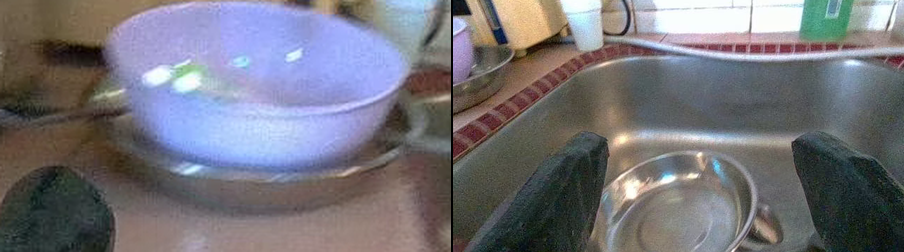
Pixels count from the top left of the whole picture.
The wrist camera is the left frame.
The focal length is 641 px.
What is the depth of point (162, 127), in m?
0.276
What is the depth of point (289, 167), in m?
0.279
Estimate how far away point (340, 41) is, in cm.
35.4
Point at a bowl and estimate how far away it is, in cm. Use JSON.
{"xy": [254, 81], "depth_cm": 34.7}
